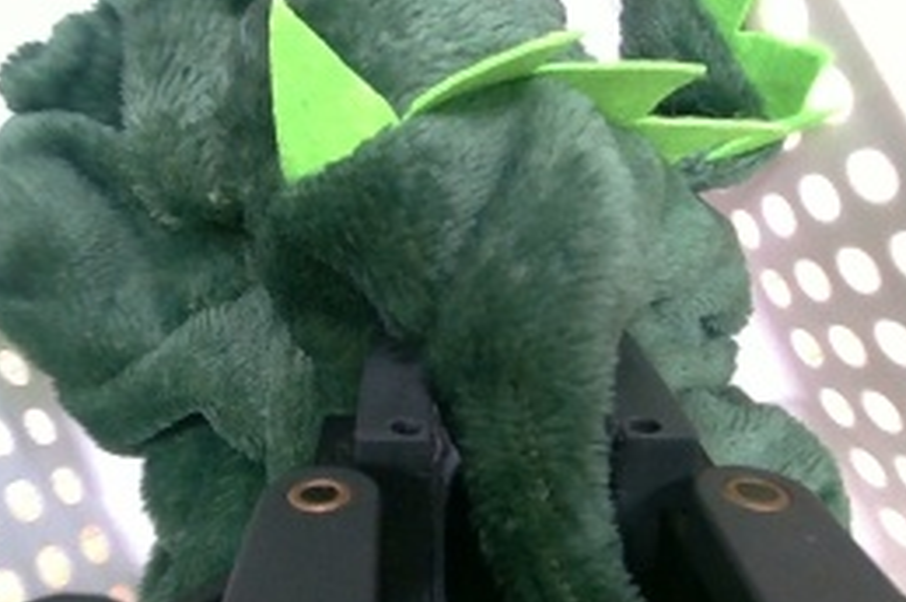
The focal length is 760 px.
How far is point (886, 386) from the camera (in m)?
0.138
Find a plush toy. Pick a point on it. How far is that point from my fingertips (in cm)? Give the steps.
Where the fingertips would meet: pixel (481, 383), depth ≈ 11.4 cm
Plush toy: pixel (480, 173), depth ≈ 8.0 cm
Forward = object depth − fingertip depth = 8.0 − 11.4 = -3.4 cm
Right of the fingertips ≈ -0.3 cm
Down from the fingertips ≈ -2.4 cm
Total distance = √(forward² + right² + down²) = √((-3.4)² + (-0.3)² + (-2.4)²) = 4.2 cm
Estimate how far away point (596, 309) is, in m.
0.073
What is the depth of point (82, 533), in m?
0.163
